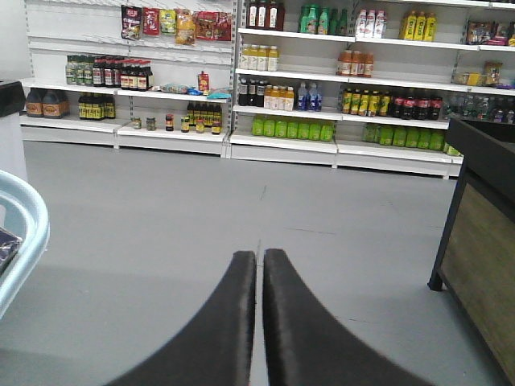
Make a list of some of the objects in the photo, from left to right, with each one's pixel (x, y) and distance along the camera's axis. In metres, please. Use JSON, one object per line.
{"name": "light blue round basket", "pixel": [26, 211], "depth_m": 0.312}
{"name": "white store shelf", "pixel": [62, 84], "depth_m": 3.353}
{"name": "white store shelf", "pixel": [107, 125], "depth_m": 3.418}
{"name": "white store shelf", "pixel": [147, 94], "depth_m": 3.260}
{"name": "red snack bag", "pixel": [150, 15], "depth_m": 3.306}
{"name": "green bottle", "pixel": [257, 129], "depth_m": 3.407}
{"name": "green bottle", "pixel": [269, 124], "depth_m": 3.384}
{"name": "green bottle", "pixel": [281, 126], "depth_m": 3.371}
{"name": "white store shelf", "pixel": [291, 75], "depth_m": 3.136}
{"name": "white bottle", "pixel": [302, 104], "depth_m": 3.259}
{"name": "white store shelf", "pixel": [327, 113], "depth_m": 3.247}
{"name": "green bottle", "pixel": [341, 30], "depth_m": 3.233}
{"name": "white bottle", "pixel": [361, 19], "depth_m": 3.030}
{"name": "white bottle", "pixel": [371, 18], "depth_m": 3.022}
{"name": "yellow bottle", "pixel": [411, 21], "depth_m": 3.041}
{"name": "yellow bottle", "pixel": [421, 21], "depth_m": 3.032}
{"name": "white store shelf", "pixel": [422, 124], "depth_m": 3.194}
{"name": "white store shelf", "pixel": [422, 44], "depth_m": 3.021}
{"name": "yellow bottle", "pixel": [430, 30], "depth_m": 3.050}

